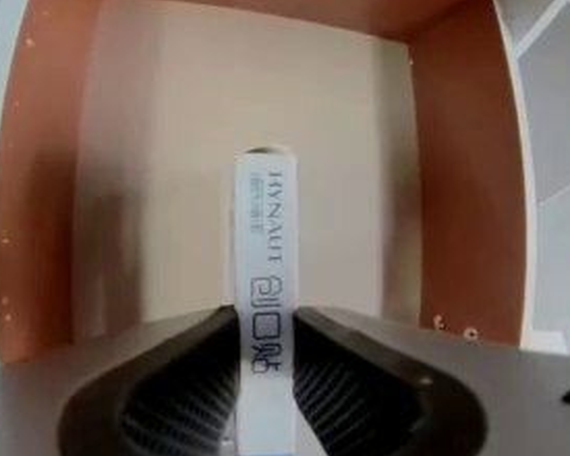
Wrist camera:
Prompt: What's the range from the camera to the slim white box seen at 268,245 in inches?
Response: 4.2 in

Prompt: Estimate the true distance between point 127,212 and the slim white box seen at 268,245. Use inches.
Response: 4.8 in

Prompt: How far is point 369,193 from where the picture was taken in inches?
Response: 9.1 in

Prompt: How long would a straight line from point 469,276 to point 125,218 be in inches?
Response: 9.2 in

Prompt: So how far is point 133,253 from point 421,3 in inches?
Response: 10.4 in

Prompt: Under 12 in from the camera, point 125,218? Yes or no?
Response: yes

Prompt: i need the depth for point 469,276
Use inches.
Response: 8.2 in

